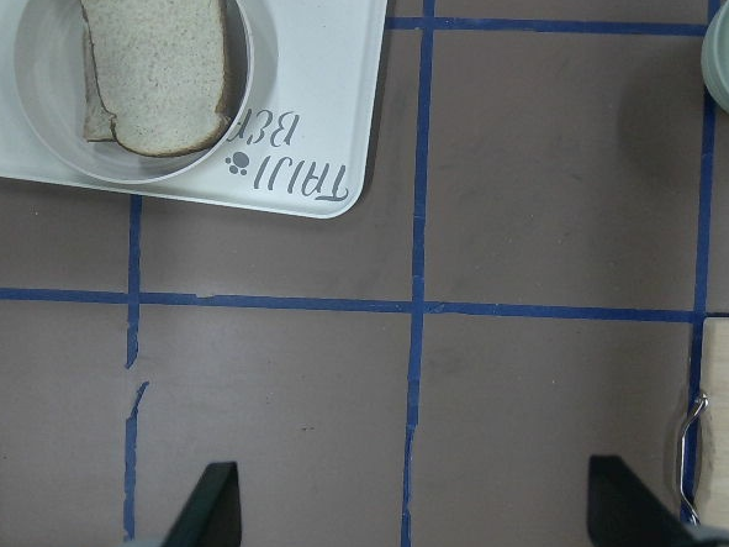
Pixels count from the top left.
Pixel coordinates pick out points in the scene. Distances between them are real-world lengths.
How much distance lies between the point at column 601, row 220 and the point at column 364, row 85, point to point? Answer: 0.229 m
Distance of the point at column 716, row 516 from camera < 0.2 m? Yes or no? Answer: No
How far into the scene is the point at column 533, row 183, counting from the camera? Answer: 0.482 m
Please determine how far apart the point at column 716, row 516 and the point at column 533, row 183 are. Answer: 0.317 m
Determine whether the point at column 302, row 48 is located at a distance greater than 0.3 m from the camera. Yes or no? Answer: Yes
